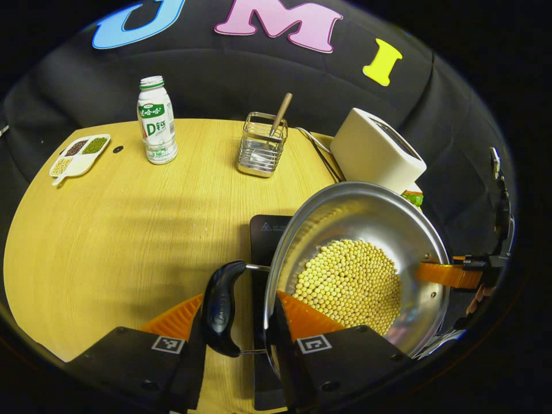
(1) In this picture, how far from the camera is the spot at pixel (334, 286)? I need it in cm. Answer in JSON.
Solution: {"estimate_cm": 18.6}
(2) How far do you reckon the spot at pixel (307, 192) is from the pot at (360, 230)? I need it in cm. Answer in JSON.
Solution: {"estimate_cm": 14.3}
(3) The spot at pixel (172, 219) closer than the spot at pixel (120, 280)? Answer in JSON.
Solution: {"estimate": false}
(4) Is the pot at (360, 230) less than 40 cm from the camera? Answer in JSON.
Solution: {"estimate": true}
(5) Say which is more distant from the camera: the spot at pixel (307, 192) or the spot at pixel (321, 258). Answer in JSON.
Solution: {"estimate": "spot at pixel (307, 192)"}
